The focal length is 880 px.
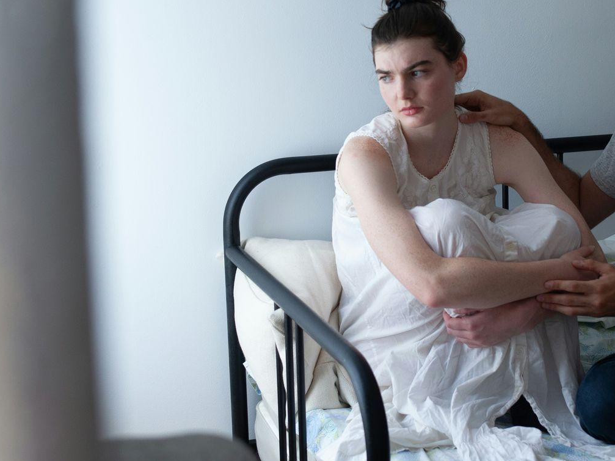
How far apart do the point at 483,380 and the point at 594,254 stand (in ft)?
1.10

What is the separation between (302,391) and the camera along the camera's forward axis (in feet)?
5.06

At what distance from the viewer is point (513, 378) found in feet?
5.18

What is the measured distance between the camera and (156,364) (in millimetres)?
2142

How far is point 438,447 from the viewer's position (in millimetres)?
1510

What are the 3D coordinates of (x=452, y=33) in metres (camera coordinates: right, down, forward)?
(0.28, -0.38, 1.68)

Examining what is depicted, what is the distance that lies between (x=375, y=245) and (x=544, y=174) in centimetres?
46

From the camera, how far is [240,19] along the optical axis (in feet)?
6.69

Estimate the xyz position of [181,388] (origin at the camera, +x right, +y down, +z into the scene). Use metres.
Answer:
(-0.30, 0.38, 2.17)

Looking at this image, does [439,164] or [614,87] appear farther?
[614,87]

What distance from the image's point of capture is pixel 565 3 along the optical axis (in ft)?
7.45

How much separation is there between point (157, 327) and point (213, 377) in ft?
0.61

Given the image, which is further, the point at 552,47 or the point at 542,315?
the point at 552,47

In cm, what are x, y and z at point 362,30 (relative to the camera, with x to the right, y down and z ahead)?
(13, -49, 212)

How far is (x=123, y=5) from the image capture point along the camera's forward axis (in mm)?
1950

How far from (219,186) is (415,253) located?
2.39ft

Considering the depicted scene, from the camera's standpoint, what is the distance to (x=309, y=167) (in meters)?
2.09

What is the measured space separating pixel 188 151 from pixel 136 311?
0.39m

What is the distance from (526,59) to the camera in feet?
7.46

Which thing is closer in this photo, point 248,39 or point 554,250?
point 554,250

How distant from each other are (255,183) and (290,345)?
569mm
